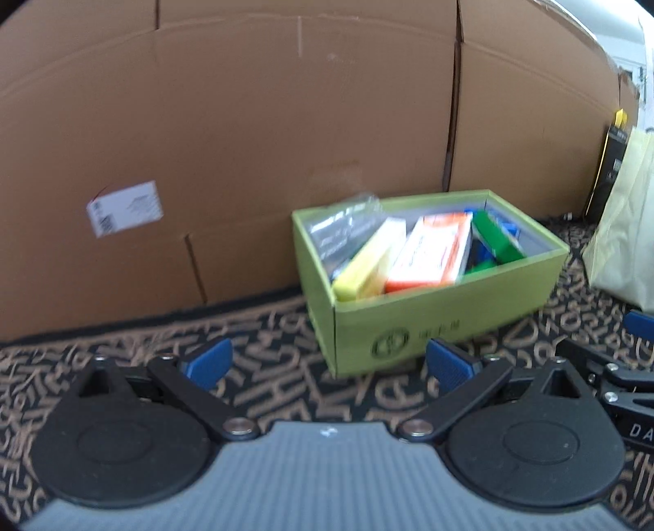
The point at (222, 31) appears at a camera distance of 8 inches.
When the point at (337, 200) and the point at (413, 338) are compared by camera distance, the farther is the point at (337, 200).
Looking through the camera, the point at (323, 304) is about 9 inches away.
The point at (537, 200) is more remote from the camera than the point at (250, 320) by 6 inches.
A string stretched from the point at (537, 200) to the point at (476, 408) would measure 22 inches.
